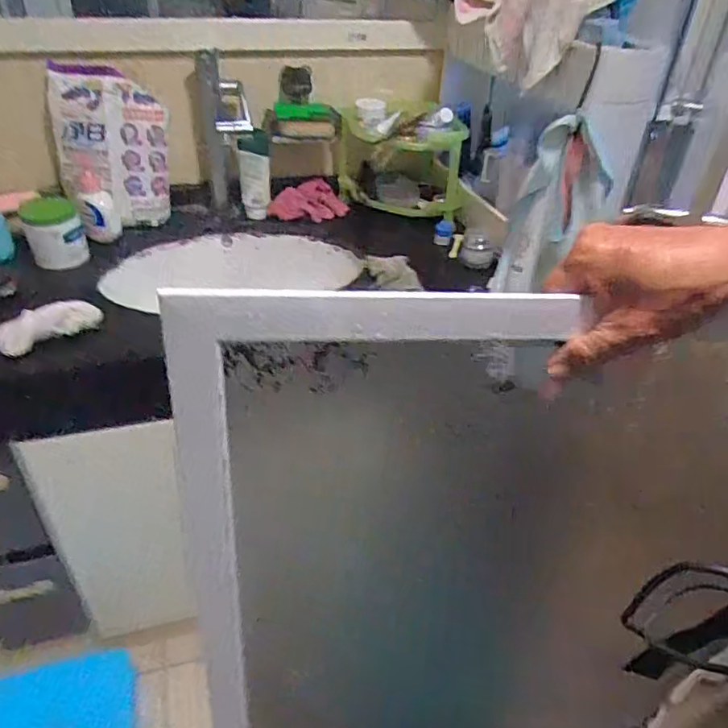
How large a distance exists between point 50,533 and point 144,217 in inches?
23.26

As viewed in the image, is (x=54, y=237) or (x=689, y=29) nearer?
(x=689, y=29)

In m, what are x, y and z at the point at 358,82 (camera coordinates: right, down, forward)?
(-0.010, -0.561, 1.168)

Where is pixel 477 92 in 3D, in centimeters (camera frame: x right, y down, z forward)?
(21.9, -52.3, 112.7)

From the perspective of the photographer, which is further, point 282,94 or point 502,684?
point 282,94

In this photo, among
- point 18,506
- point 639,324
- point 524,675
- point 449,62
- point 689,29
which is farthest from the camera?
point 449,62

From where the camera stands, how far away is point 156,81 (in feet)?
3.417

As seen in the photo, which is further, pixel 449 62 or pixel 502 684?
pixel 449 62

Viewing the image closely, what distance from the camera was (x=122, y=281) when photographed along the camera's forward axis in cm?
109.2

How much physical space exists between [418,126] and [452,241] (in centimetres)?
23.0

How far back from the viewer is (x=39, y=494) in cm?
92.3

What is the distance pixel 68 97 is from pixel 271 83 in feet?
1.132

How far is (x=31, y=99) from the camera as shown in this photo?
40.33 inches

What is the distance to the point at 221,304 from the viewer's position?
325 millimetres

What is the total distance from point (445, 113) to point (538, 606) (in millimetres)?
898

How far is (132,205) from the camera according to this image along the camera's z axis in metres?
1.098

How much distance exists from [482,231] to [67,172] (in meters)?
0.770

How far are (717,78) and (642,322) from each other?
0.737 meters

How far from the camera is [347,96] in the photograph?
1.202 meters

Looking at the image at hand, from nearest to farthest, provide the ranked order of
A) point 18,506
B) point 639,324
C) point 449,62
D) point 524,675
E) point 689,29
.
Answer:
point 639,324 → point 524,675 → point 689,29 → point 18,506 → point 449,62

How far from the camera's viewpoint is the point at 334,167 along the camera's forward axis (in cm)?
120.1

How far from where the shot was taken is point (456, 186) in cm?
114.7

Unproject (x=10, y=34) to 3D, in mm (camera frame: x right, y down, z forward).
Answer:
(-580, -540, 959)
